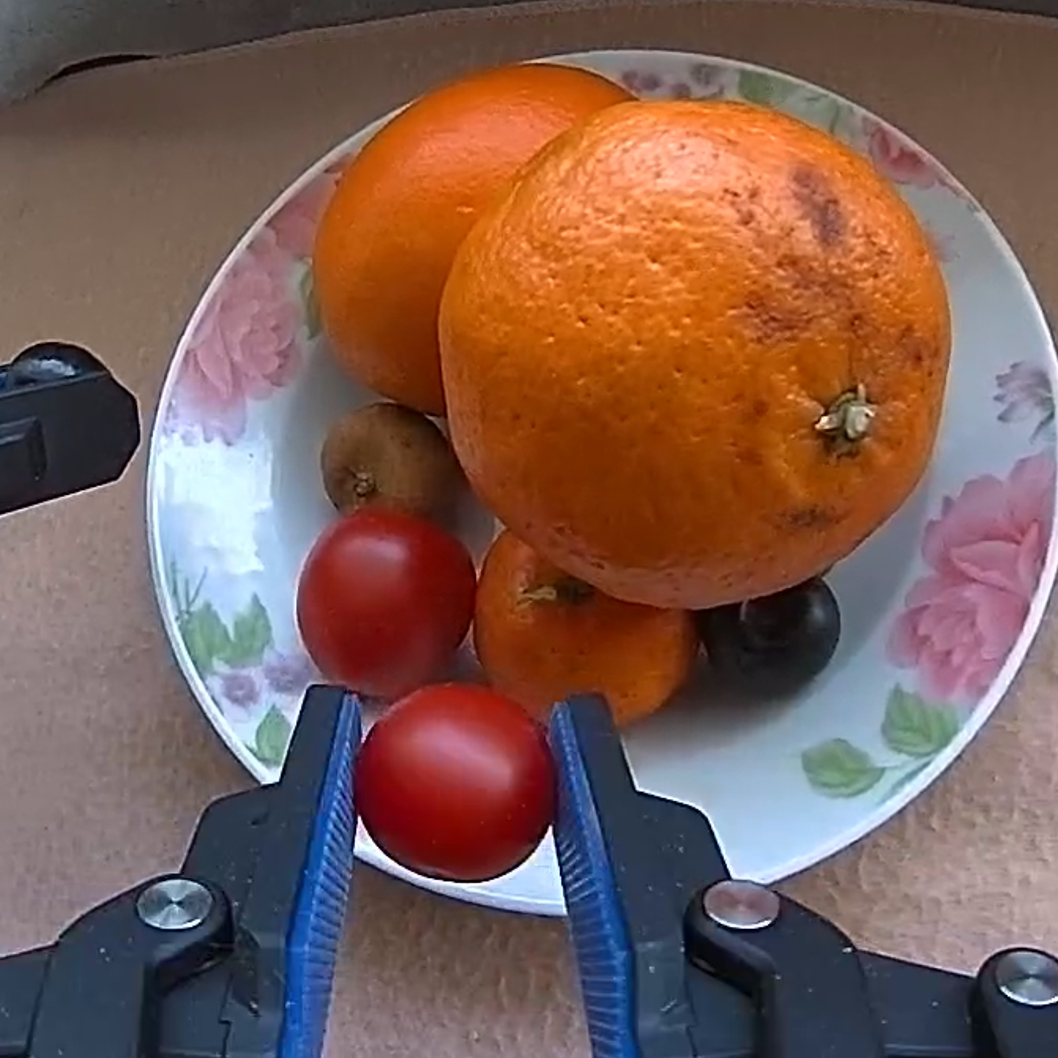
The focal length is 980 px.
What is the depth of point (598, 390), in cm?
11.0
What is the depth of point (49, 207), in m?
0.287
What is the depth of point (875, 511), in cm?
12.1
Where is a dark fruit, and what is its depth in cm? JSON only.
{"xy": [765, 648], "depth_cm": 15.2}
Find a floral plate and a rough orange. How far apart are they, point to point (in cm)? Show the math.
Floral plate: at (940, 598), depth: about 15.1 cm
Rough orange: at (546, 634), depth: about 15.6 cm
Difference in the image plane: about 6.9 cm
Depth difference = 15.6 - 15.1 = 0.5 cm
Total distance = sqrt(difference in the image plane^2 + depth difference^2) = sqrt(6.9^2 + 0.5^2) = 6.9 cm
